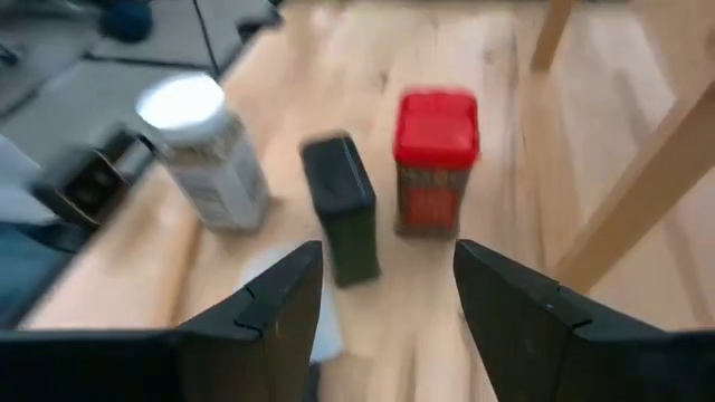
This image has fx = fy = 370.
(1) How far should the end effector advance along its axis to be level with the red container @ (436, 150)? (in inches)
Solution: The axial distance from the jaws to the red container @ (436, 150) is 3.9 in.
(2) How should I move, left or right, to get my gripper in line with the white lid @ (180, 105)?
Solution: To grasp the white lid @ (180, 105), the jaws have to slide left.
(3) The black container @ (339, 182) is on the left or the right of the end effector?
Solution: The lateral correction needed for the black container @ (339, 182) is to the left.
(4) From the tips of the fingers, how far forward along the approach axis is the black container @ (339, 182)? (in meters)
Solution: Moving straight along its axis, the tool tip reaches the level of the black container @ (339, 182) after 0.057 m.
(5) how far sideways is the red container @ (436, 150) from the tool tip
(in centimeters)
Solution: The horizontal offset in the image from the tool tip to the red container @ (436, 150) is 3.2 cm right.
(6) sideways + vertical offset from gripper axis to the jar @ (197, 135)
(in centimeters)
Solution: The sideways and vertical offset from the gripper's axis to the jar @ (197, 135) is 9.7 cm left and 2.0 cm up.
